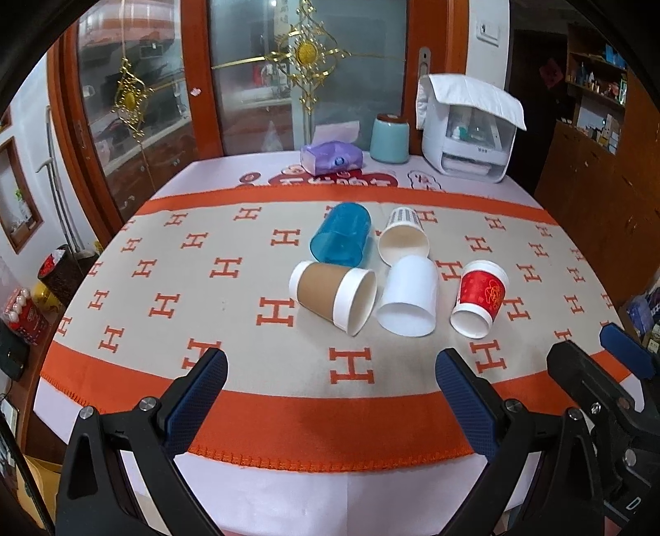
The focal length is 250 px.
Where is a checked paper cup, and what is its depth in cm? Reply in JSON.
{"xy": [404, 241], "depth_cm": 33.7}
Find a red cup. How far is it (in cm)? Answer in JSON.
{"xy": [479, 303], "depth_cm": 24.4}
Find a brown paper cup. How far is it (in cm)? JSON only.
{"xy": [332, 298], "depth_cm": 25.3}
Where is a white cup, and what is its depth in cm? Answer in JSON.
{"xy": [409, 302], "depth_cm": 24.6}
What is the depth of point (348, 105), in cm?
65.2
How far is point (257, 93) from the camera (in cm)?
60.6
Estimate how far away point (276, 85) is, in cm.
59.1
